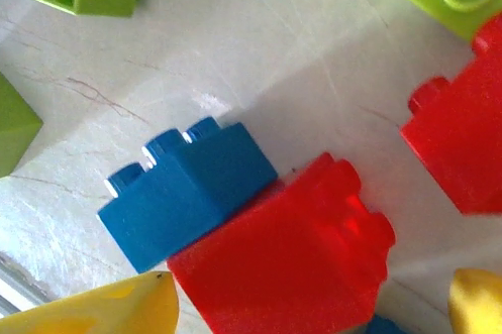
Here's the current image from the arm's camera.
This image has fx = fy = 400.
the red brick located at column 279, row 271 camera depth: 0.086 m.
the blue brick located at column 184, row 190 camera depth: 0.091 m.
alignment offset from the gripper axis to the blue brick located at column 184, row 190: Left 0.029 m / up 0.022 m.
